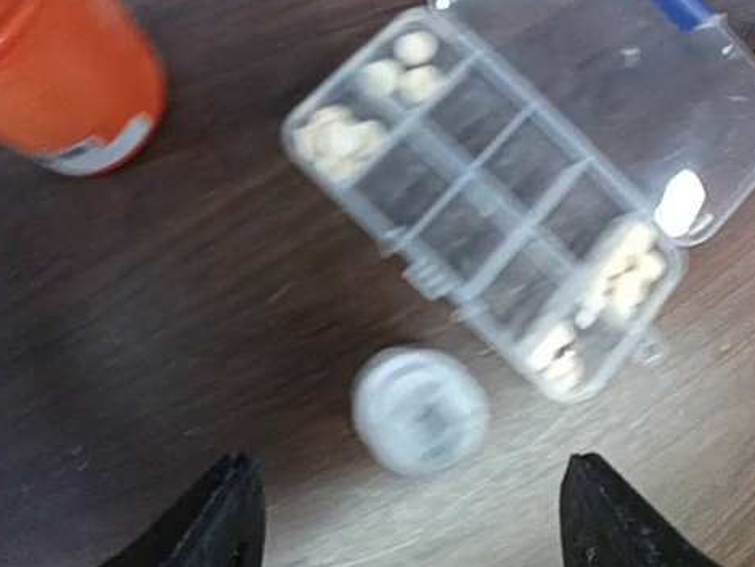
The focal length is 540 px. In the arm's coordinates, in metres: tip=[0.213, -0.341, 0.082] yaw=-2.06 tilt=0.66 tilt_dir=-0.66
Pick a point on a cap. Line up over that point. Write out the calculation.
Cap: pixel (420, 405)
Spot straight below the gripper: (401, 458)
Error right in the picture ≈ 0.004 m
Error up in the picture ≈ 0.012 m
Picture right, in the arm's axes = (cos(yaw), sin(yaw)) = (cos(-2.06), sin(-2.06)) = (-0.470, -0.883)
Picture up, in the arm's axes = (-sin(yaw), cos(yaw)) = (0.883, -0.470)
Move = error right × picture right + error up × picture up = 0.004 × (-0.470, -0.883) + 0.012 × (0.883, -0.470) = (0.009, -0.009) m
Target = tip + move = (0.213, -0.341) + (0.009, -0.009) = (0.222, -0.350) m
Length of the move = √(0.009² + (-0.009)²) = 0.013 m
Lined up before moving (within 0.02 m)? 0.013 < 0.02, so yes
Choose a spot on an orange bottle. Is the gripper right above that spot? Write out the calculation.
Orange bottle: pixel (5, 31)
Spot straight below the gripper: (401, 458)
Error right in the picture ≈ -0.084 m
Error up in the picture ≈ 0.081 m
Picture right, in the arm's axes = (cos(yaw), sin(yaw)) = (cos(-2.06), sin(-2.06)) = (-0.470, -0.883)
Picture up, in the arm's axes = (-sin(yaw), cos(yaw)) = (0.883, -0.470)
Move = error right × picture right + error up × picture up = -0.084 × (-0.470, -0.883) + 0.081 × (0.883, -0.470) = (0.111, 0.036) m
Target = tip + move = (0.213, -0.341) + (0.111, 0.036) = (0.324, -0.305) m
Length of the move = √(0.111² + 0.036²) = 0.117 m
Lined up (within 0.02 m)? 0.117 ≥ 0.02, so no
